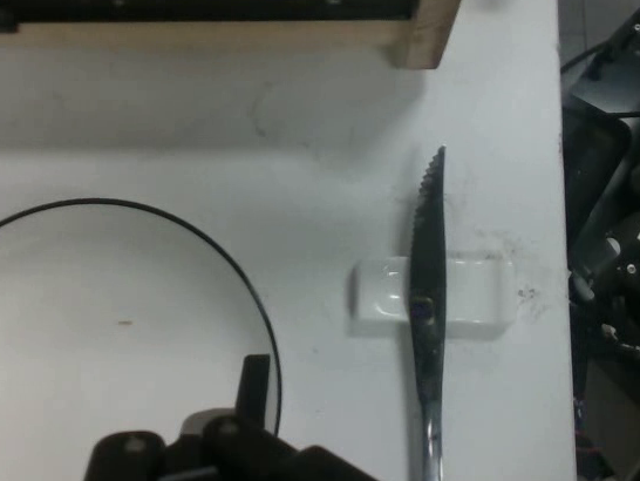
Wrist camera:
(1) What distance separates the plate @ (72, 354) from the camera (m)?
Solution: 0.328 metres
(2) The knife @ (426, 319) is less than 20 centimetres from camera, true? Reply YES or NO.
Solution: NO
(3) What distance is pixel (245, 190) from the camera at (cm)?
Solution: 34.5 centimetres
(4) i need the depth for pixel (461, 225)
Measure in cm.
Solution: 33.7 centimetres
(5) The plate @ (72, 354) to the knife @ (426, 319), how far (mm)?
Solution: 163 millimetres
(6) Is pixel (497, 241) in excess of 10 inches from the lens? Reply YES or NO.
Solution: YES
